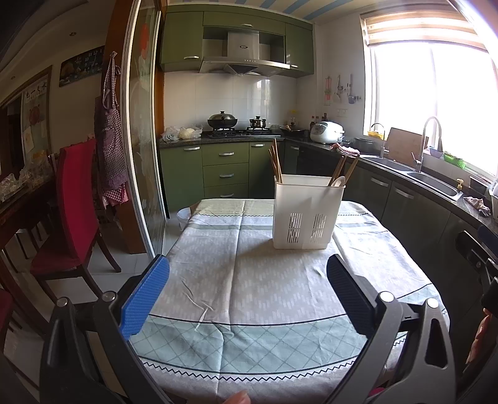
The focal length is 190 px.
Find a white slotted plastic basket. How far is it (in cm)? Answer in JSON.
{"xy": [307, 205], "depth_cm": 37.1}
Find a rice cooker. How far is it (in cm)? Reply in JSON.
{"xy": [324, 132], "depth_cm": 156.0}
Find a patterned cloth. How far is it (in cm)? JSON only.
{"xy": [244, 313], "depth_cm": 27.4}
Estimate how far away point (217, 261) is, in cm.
38.7
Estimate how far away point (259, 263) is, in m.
0.386
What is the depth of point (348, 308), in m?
0.075
